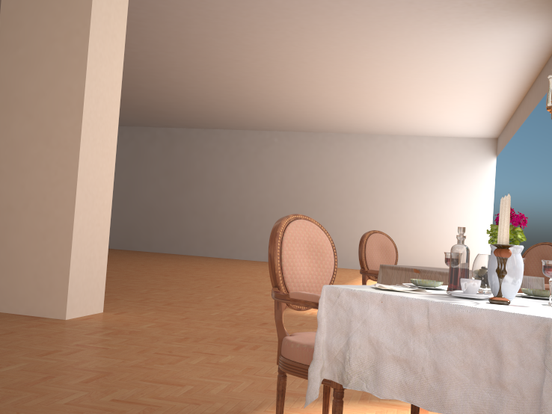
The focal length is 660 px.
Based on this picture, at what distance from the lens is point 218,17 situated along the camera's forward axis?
9857 millimetres

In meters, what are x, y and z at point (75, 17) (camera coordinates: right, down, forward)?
(-1.71, -1.62, 5.60)

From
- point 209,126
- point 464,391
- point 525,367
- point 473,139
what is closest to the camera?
point 525,367

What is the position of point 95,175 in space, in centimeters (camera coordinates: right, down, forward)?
(-159, -27, 581)

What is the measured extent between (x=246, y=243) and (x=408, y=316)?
18.4m

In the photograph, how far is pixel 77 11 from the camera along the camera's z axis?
5.60 metres

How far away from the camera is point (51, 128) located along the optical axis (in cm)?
559

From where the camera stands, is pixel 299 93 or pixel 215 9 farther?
pixel 299 93

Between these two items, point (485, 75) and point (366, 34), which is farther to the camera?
point (485, 75)

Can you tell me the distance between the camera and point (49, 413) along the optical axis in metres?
2.80

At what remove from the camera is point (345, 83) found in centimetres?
1349

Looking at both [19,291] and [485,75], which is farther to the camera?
[485,75]

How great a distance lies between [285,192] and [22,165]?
1469cm

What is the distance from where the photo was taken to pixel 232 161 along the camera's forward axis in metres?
20.5

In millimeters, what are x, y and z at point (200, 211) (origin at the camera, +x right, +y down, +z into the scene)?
(-2356, 129, 20694)

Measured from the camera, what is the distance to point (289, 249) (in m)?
2.75

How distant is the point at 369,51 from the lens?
1115 centimetres

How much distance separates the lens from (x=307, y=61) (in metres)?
12.0

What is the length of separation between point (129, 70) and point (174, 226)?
801 centimetres

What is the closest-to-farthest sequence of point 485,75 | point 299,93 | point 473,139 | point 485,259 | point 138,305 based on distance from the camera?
point 485,259, point 138,305, point 485,75, point 299,93, point 473,139

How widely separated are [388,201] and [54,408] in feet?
56.1

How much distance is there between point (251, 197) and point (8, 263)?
584 inches

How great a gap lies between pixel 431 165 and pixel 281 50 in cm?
909
